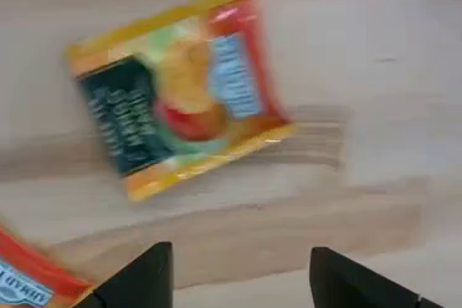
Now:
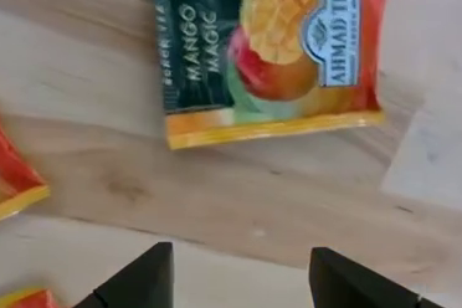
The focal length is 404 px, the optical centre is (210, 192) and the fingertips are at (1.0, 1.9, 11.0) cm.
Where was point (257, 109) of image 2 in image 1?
[195, 150]
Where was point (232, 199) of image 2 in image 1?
[231, 235]
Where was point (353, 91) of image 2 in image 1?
[263, 115]
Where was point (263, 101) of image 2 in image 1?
[198, 143]
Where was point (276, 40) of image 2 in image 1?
[190, 96]
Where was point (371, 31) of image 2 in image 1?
[259, 67]
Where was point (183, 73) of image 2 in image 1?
[127, 143]
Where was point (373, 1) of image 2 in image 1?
[253, 44]
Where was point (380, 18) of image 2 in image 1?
[265, 54]
